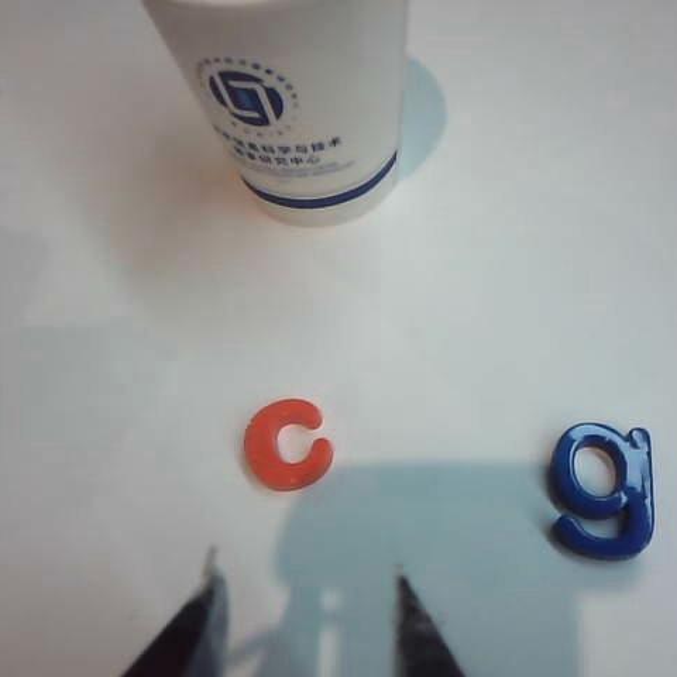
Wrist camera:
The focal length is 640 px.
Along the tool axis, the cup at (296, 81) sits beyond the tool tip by 9.4 cm.
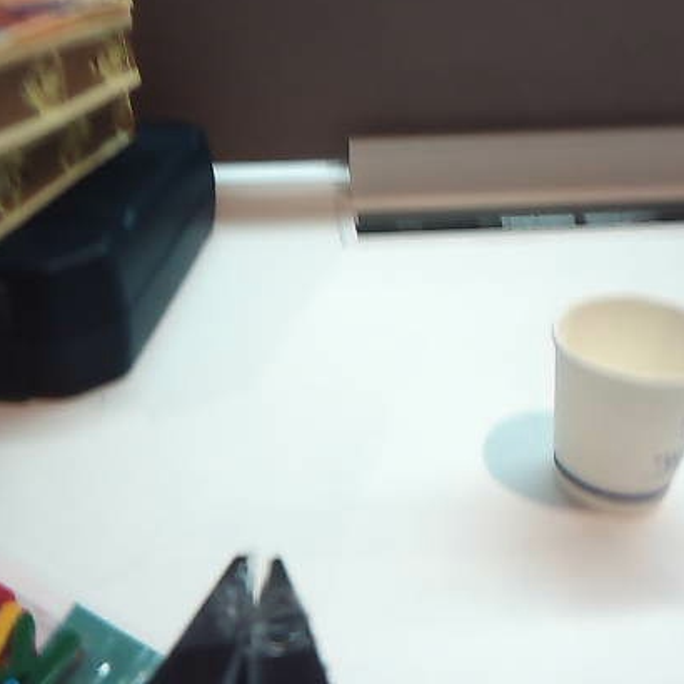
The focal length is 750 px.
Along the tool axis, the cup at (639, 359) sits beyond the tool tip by 23.9 cm.
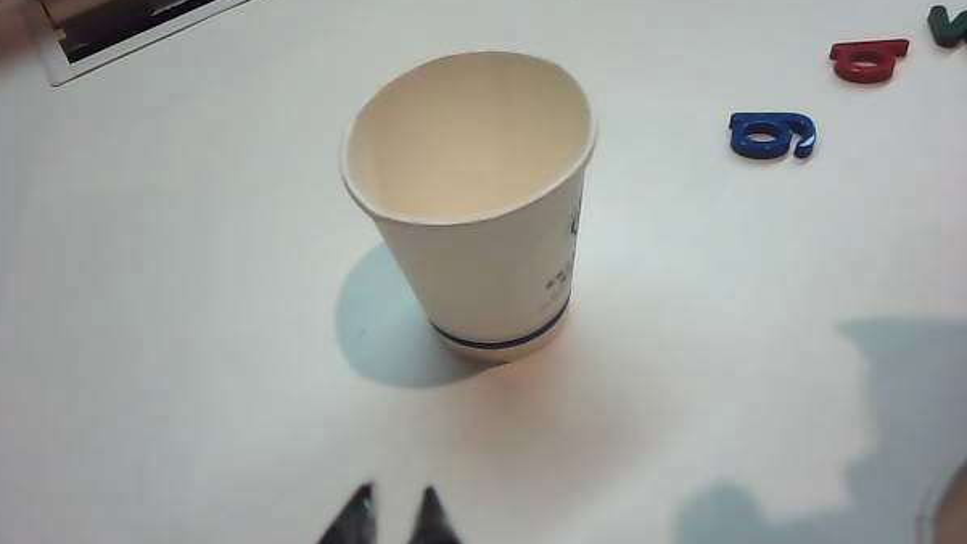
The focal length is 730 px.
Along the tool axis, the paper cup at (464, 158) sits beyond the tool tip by 16.1 cm.
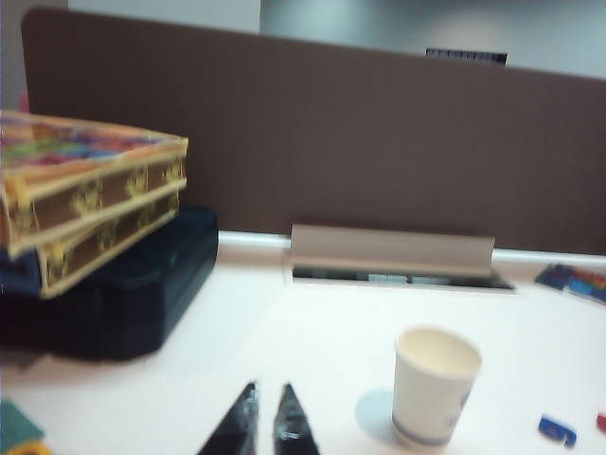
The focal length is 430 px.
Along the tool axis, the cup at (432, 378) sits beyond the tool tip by 17.6 cm.
